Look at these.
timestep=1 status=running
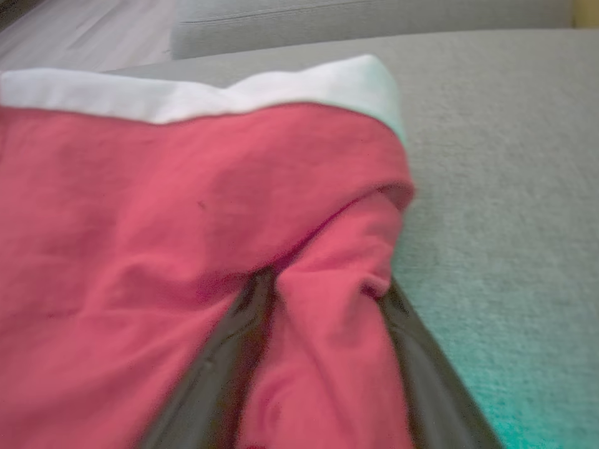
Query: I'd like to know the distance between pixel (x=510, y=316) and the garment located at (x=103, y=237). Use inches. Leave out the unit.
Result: 5.0
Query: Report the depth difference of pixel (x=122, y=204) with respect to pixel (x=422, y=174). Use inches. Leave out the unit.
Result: -0.9
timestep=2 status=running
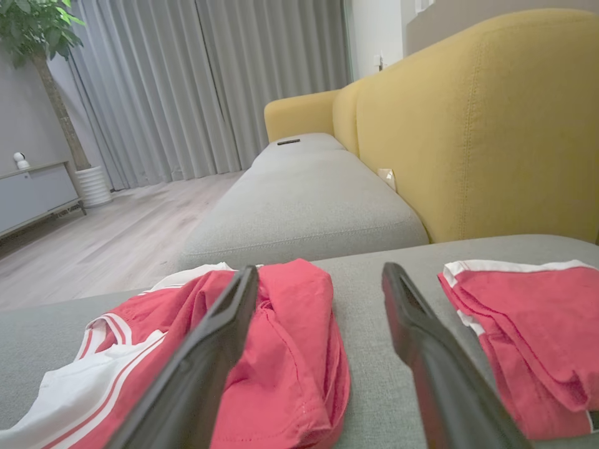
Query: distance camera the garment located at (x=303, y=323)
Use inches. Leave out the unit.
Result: 9.4
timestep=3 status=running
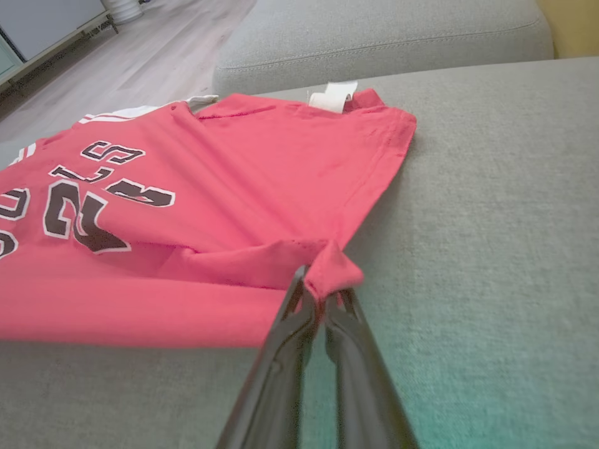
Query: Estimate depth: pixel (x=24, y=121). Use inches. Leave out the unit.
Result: 66.6
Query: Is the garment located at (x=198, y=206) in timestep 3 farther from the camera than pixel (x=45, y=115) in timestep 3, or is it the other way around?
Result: pixel (x=45, y=115) in timestep 3
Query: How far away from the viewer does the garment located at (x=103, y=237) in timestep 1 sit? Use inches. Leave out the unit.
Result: 3.9
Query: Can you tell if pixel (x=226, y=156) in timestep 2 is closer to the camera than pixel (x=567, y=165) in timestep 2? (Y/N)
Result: N
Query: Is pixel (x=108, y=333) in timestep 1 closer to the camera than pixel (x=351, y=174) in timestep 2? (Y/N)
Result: Y
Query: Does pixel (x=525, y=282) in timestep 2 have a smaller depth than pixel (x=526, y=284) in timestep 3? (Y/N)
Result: N
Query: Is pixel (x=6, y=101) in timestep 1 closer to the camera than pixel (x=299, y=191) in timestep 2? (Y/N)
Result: Y
